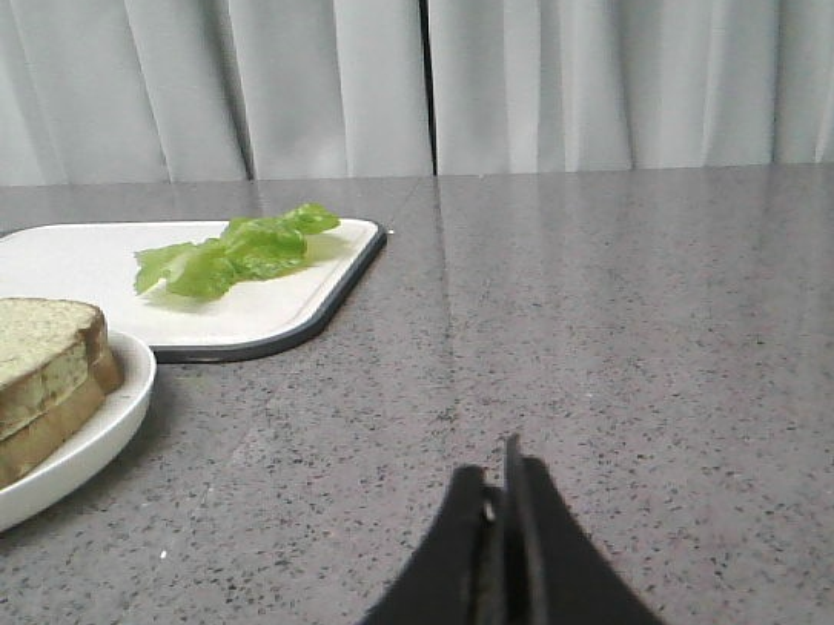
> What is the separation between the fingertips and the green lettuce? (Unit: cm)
41.9
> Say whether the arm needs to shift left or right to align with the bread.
left
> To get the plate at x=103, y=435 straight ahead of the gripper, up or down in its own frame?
down
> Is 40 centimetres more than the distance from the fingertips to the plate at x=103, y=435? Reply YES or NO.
YES
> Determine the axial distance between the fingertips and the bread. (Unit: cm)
18.5
